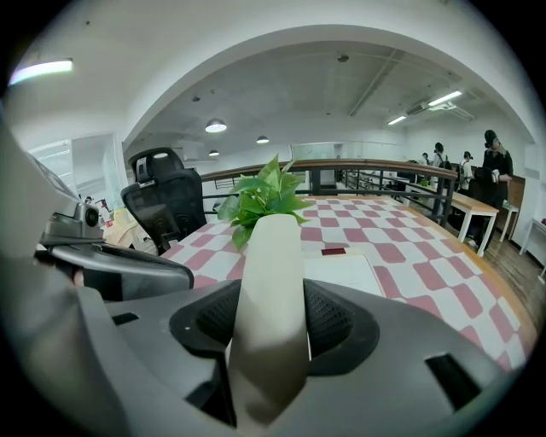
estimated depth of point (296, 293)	8 cm.
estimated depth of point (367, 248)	28 cm.
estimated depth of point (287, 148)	598 cm.
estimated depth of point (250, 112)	415 cm.
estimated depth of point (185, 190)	60 cm.
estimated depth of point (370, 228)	37 cm.
